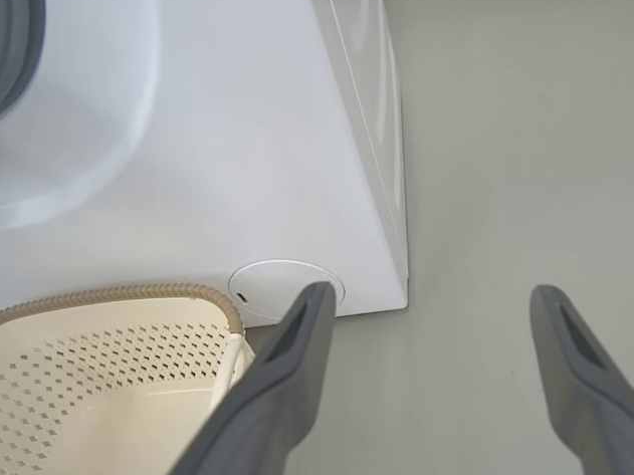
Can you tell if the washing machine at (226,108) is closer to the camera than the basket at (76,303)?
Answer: Yes
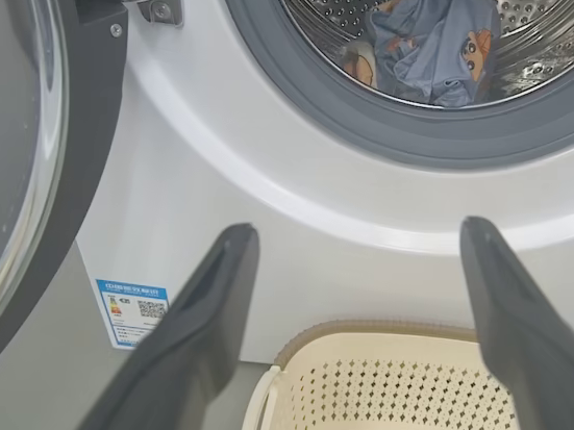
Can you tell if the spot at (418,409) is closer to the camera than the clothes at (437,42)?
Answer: No
